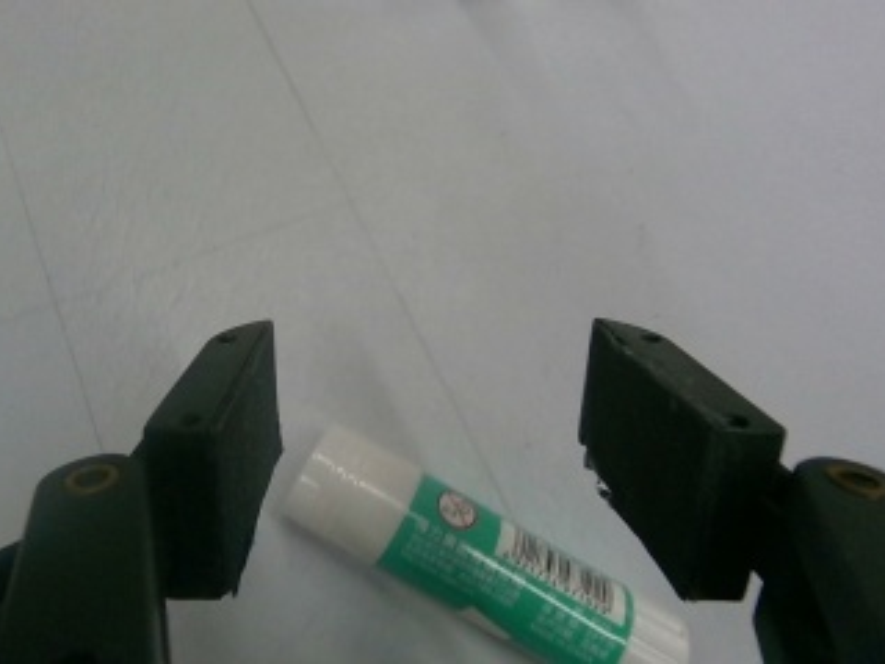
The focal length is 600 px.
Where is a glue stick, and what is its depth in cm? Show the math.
Position in the image: (369, 502)
Edge pixels: (465, 616), (515, 527)
Size in the image = sqrt((515 - 465)**2 + (616 - 527)**2) = 102 px
True size ~ 2.3 cm
Depth = focal length * true size / size in the image = 600 * 2.3 / 102 = 13.5 cm
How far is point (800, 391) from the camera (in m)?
0.189
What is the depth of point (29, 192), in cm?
18.2
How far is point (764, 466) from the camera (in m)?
0.069
